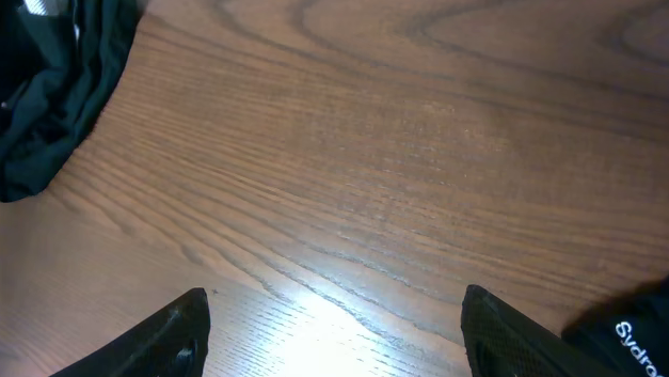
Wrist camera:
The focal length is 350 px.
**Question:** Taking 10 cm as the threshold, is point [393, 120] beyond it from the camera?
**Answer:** Yes.

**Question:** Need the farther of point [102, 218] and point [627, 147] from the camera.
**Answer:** Point [102, 218].

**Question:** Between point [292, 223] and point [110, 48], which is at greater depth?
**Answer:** Point [110, 48].

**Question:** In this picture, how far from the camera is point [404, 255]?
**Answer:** 26.8 cm.

